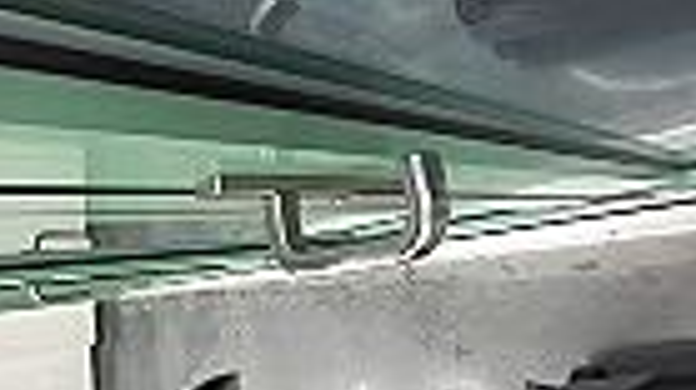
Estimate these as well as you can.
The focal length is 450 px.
<question>How far from pixel (458, 312) is pixel (503, 387)? (Unit: m)</question>
<answer>0.24</answer>
<question>Not the pixel distance, the real one: how far is pixel (643, 302) from pixel (533, 372)? (Unit: m)</question>
<answer>0.36</answer>
<question>Next: depth of pixel (217, 342) minus depth of pixel (458, 312). (Unit: m)</question>
<answer>0.88</answer>
